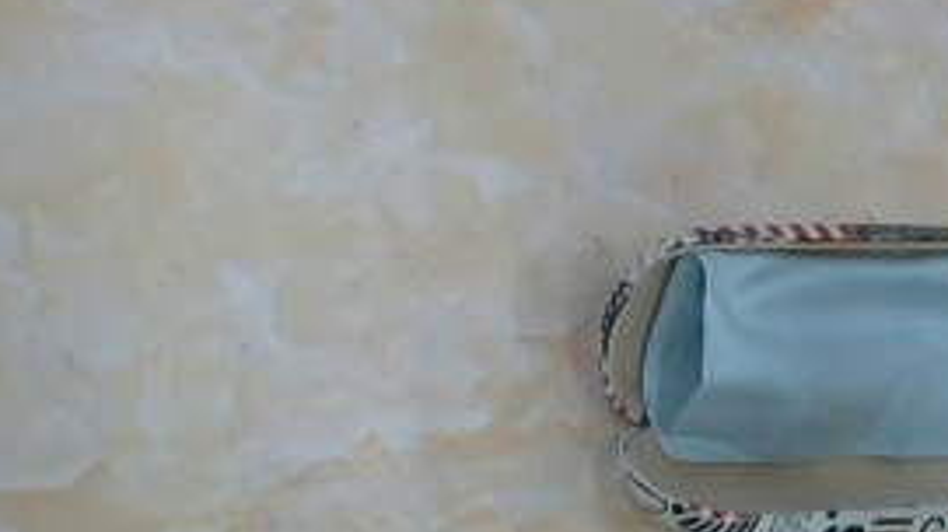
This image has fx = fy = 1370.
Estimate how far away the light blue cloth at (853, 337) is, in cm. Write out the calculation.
Real size ≈ 6.1 cm
Edge pixels: (853, 257), (853, 456)
Apparent size = 456 - 257 = 199 px
Distance = focal length * real size / apparent size = 1370 * 6.1 / 199 = 42.0 cm
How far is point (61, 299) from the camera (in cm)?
35.1
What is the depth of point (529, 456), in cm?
38.7
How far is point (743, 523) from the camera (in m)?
0.347
